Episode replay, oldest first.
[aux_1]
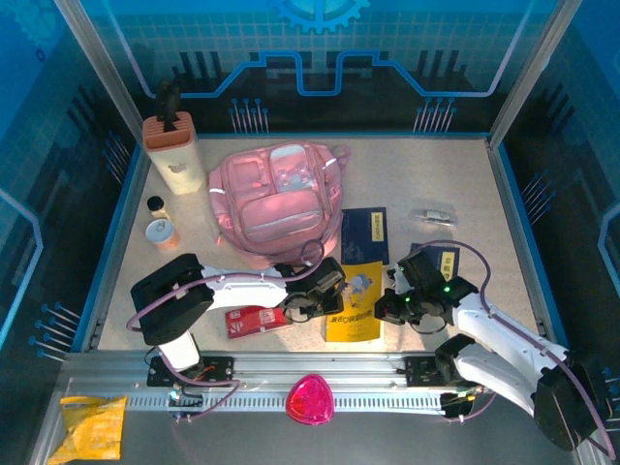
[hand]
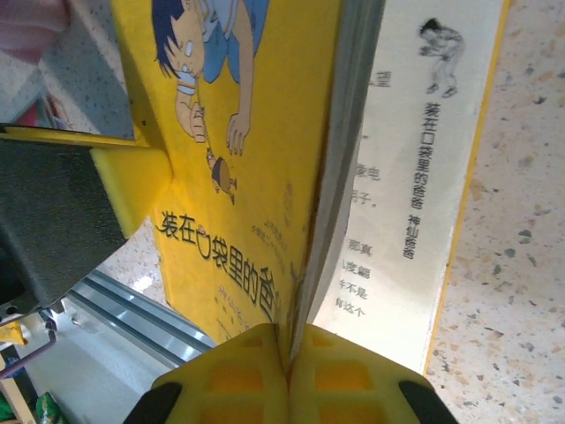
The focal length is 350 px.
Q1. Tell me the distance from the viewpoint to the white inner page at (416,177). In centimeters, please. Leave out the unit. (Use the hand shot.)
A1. 10.3

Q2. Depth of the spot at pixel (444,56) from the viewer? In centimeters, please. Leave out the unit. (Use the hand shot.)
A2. 8.8

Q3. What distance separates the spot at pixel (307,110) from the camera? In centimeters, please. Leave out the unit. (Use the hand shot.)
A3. 7.9

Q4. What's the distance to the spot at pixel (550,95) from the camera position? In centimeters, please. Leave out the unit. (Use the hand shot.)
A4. 7.8

